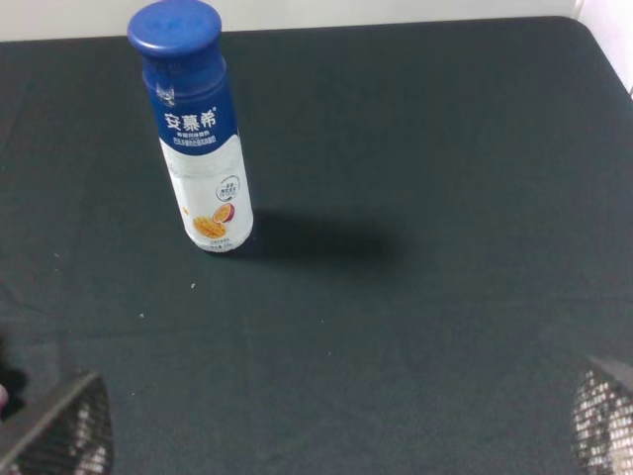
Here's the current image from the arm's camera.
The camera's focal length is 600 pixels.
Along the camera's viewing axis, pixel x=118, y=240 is 465 mm out.
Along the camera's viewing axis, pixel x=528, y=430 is 369 mm out.
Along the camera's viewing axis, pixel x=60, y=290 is 435 mm out.
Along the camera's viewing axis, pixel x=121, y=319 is 419 mm out.
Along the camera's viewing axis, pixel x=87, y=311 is 423 mm out.
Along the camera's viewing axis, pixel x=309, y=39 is 650 mm out.
